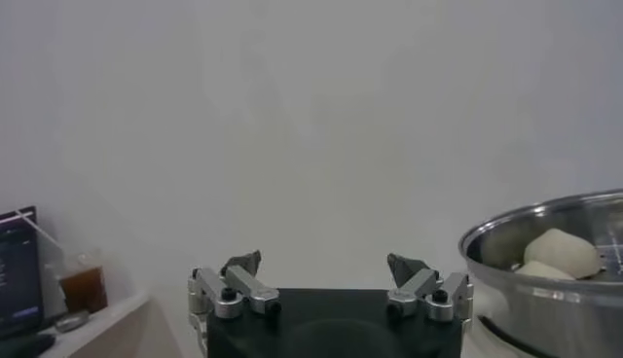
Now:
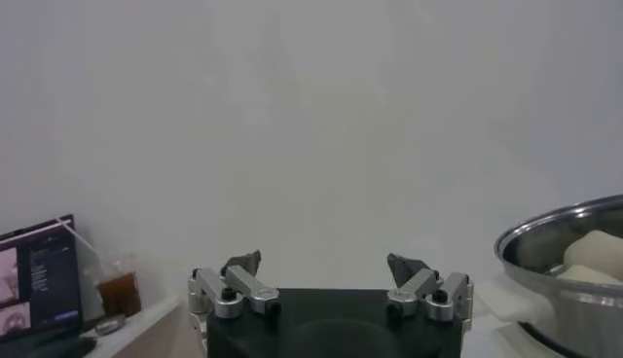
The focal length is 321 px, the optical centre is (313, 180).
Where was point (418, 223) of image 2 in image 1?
[390, 220]
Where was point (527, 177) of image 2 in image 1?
[494, 177]
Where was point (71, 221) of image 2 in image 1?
[33, 213]
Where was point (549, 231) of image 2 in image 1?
[511, 229]
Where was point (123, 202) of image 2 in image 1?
[90, 195]
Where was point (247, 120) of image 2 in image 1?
[222, 113]
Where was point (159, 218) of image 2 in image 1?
[128, 211]
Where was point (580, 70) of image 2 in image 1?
[546, 76]
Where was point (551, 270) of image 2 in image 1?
[512, 267]
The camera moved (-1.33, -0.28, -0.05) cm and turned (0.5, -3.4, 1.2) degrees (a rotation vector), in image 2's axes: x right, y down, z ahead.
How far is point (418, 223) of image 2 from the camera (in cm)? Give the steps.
Same point in image 1: (390, 220)
Lens distortion: small
Corrected for the turn = (390, 220) rotated by (-0.5, 3.4, -1.2) degrees = (411, 222)
Disparity in x = 411 - 418 = -7 px, too small to triangulate
Estimated depth ≈ 64.7 cm
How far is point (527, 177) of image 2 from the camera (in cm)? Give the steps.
Same point in image 1: (494, 177)
Lens distortion: small
Corrected for the turn = (494, 177) rotated by (-0.5, 3.4, -1.2) degrees = (520, 176)
Disparity in x = 520 - 527 = -7 px, too small to triangulate
Estimated depth ≈ 61.7 cm
